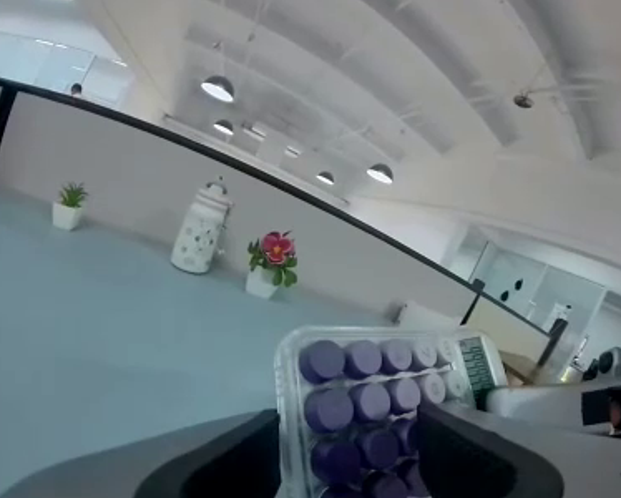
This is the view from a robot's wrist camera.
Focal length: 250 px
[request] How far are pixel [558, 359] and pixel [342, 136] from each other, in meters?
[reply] The Euclidean distance from pixel [558, 359] to pixel [342, 136] measures 6.43 meters.
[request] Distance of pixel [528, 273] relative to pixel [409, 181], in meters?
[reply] From pixel [409, 181] to pixel [528, 273] it is 3.19 meters.
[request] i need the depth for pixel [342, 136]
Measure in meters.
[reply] Pixel [342, 136] has a depth from the camera of 5.68 meters.
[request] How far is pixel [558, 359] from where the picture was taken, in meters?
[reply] The range from the camera to pixel [558, 359] is 2.87 meters.
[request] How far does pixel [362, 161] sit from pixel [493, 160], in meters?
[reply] Measured in 3D, the distance from pixel [493, 160] to pixel [362, 161] is 3.04 meters.
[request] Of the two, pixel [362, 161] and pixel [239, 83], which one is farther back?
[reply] Between pixel [362, 161] and pixel [239, 83], the greater distance from the camera belongs to pixel [362, 161].
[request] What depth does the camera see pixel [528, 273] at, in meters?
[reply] The distance from the camera to pixel [528, 273] is 3.89 meters.
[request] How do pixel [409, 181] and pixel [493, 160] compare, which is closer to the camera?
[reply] Of pixel [409, 181] and pixel [493, 160], the shallower in depth is pixel [493, 160].
